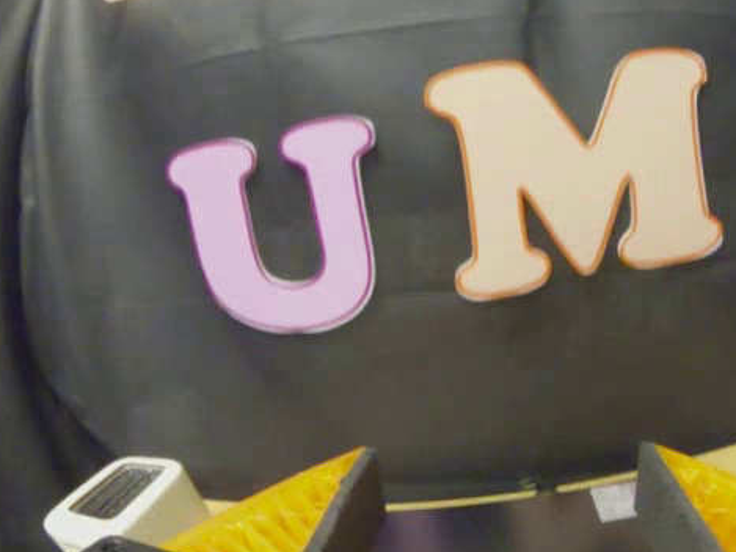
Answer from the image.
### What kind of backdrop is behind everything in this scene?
A dark, slightly wrinkled cloth

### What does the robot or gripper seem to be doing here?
Unclear; its open jaws aren't holding anything visible

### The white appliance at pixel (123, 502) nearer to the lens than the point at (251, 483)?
Yep

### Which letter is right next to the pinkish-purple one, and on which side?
The peach letter M is just to the right of the pinkish-purple letter.

